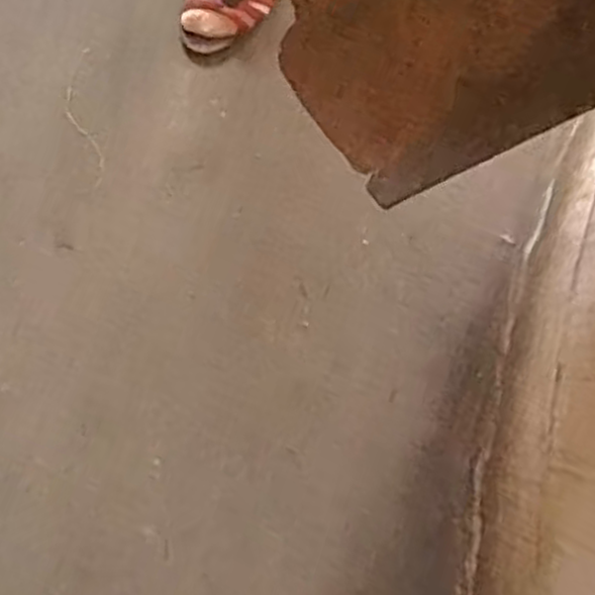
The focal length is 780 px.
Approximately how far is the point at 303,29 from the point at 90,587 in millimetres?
546

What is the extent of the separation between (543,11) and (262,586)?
56.3cm

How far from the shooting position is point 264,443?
79.0 centimetres

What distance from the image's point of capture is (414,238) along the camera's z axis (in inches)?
32.01

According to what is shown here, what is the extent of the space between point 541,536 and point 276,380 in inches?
10.56

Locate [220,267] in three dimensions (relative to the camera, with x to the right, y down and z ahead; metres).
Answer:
(-0.080, -0.032, 0.794)

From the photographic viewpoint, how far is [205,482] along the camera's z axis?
2.562 feet

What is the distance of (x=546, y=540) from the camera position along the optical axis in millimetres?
625

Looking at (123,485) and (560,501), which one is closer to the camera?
(560,501)

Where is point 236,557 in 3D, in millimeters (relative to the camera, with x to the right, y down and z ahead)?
(-62, 235, 782)

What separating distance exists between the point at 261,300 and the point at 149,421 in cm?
16.0

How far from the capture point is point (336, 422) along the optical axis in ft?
2.619

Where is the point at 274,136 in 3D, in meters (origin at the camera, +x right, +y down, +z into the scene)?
(-0.025, -0.167, 0.800)

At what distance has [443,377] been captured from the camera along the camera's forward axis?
2.648 ft

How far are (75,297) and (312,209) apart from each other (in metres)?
0.256

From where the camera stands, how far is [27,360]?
2.485 feet

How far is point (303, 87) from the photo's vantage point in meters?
0.510

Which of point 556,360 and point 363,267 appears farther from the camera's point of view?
point 363,267

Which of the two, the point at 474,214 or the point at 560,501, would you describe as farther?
the point at 474,214

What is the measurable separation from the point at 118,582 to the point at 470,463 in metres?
0.341

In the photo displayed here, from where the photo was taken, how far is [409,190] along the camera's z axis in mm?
489
